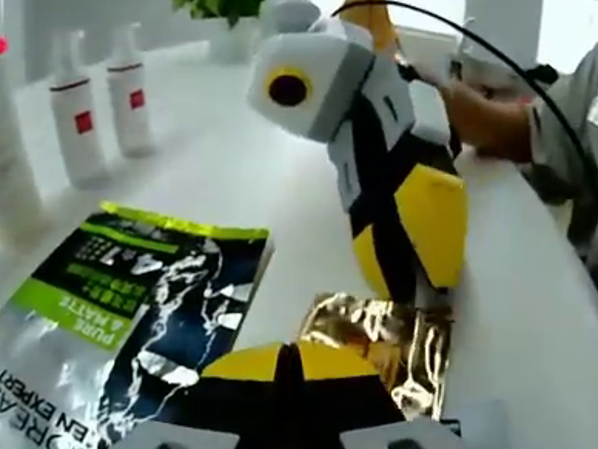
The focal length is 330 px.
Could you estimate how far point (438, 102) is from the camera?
0.138 m

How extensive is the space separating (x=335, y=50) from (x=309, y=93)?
0.101 ft

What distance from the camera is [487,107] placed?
0.947 ft

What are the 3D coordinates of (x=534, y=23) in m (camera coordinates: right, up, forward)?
(1.790, 1.414, 1.611)

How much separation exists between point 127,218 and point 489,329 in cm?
21.3

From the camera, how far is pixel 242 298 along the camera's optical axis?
14.7 cm

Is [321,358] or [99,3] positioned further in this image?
[99,3]

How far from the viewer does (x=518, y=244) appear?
0.196 meters

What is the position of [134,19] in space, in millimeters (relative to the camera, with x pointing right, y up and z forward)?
(-1357, 1675, 2065)

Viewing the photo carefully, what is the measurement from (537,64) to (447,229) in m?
2.689

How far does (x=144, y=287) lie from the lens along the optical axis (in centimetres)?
14.1

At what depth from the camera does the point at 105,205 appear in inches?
7.51

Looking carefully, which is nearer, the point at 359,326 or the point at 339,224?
the point at 359,326

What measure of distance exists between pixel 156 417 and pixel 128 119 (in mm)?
244

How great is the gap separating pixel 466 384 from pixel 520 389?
2.9 cm

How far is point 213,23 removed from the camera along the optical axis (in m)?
0.761

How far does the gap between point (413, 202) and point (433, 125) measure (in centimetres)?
3.7

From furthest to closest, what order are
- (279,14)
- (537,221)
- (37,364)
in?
(537,221)
(279,14)
(37,364)

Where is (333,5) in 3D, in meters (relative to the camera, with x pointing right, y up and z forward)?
(0.267, 1.536, 1.934)

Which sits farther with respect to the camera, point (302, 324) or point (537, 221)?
point (537, 221)

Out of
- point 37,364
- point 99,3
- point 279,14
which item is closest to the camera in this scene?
point 37,364

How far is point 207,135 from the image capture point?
319mm

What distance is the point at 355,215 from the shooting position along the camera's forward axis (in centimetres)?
18.3
